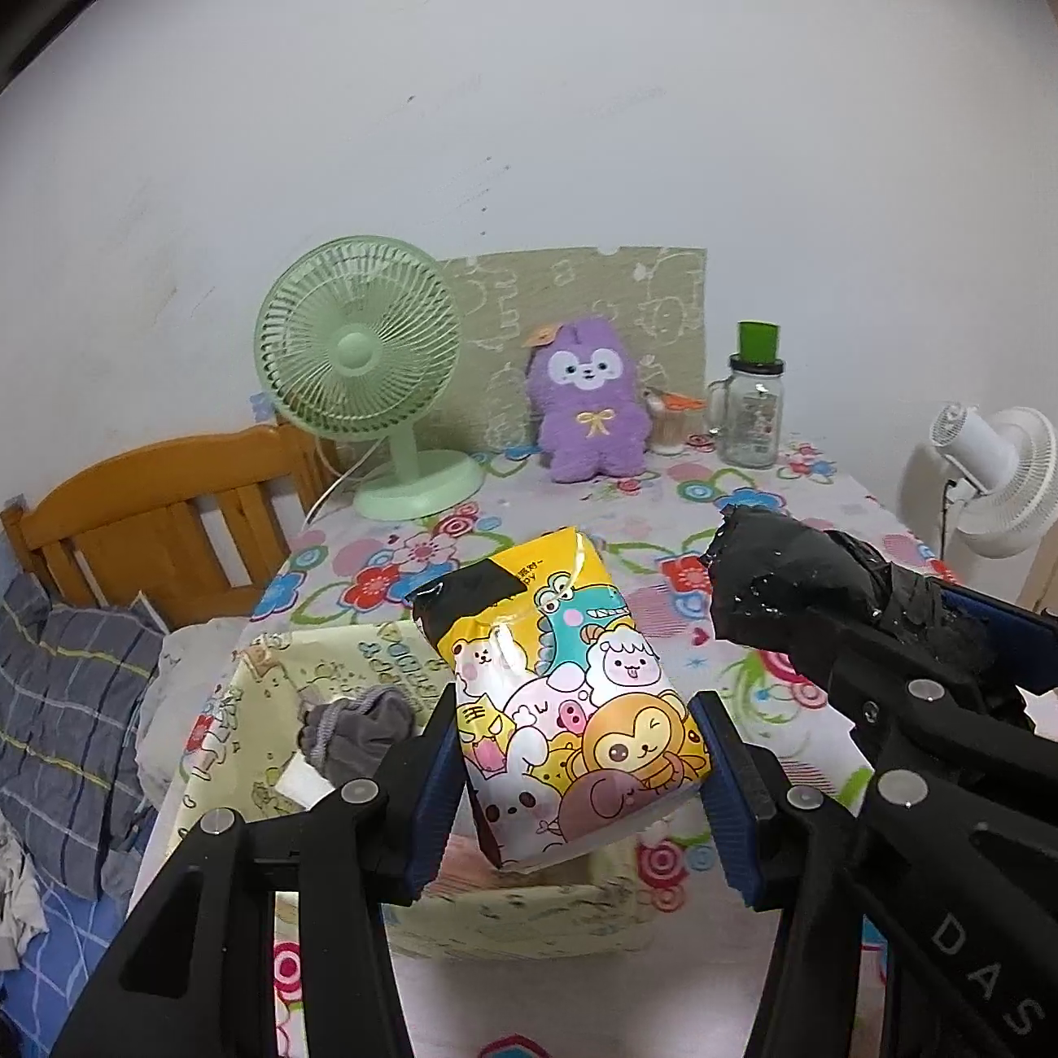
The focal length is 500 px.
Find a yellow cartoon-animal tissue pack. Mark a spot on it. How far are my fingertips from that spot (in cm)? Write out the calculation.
Where the fingertips would meet: pixel (576, 699), depth: about 13.1 cm
Yellow cartoon-animal tissue pack: pixel (579, 744), depth: about 9.9 cm
Forward = object depth - fingertip depth = 9.9 - 13.1 = -3.2 cm
Right of the fingertips: about 0.1 cm
Down from the fingertips: about 0.1 cm
Total distance = sqrt(forward^2 + right^2 + down^2) = sqrt((-3.2)^2 + 0.1^2 + 0.1^2) = 3.2 cm
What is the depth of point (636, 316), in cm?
63.2
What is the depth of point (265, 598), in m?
0.446
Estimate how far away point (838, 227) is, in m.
0.556
